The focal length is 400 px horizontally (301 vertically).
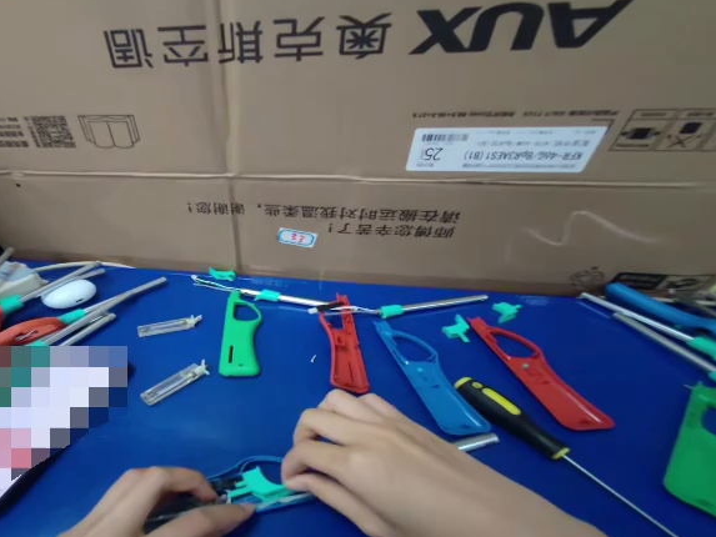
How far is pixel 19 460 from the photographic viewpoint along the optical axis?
0.788ft

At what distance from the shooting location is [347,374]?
1.161 ft

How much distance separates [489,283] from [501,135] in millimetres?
232

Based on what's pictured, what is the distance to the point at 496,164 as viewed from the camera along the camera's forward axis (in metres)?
0.41

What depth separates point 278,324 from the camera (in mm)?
409

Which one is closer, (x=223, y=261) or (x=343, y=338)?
(x=343, y=338)

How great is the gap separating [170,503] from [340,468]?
0.398ft

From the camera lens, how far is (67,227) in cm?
44.1

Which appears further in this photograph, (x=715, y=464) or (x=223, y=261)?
(x=223, y=261)

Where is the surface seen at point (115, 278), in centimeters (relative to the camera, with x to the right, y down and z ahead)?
(-31.2, 1.7, 46.0)

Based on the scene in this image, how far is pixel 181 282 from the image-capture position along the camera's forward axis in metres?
0.45

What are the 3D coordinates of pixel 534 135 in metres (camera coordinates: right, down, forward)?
(0.138, -0.146, 0.391)

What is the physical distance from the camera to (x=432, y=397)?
35.4 centimetres

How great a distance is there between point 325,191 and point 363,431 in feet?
0.98

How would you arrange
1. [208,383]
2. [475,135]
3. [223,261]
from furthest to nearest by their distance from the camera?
[223,261] → [475,135] → [208,383]

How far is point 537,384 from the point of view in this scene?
15.23 inches

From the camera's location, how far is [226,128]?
1.208ft

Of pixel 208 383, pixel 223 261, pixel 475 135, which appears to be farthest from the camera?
pixel 223 261

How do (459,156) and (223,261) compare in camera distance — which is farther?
(223,261)

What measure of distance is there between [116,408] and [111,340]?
0.318ft

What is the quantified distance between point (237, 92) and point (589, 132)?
29.5cm

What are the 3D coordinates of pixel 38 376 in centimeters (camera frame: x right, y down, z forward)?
(-24.9, 11.5, 26.0)

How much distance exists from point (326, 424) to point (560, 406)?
0.21 m
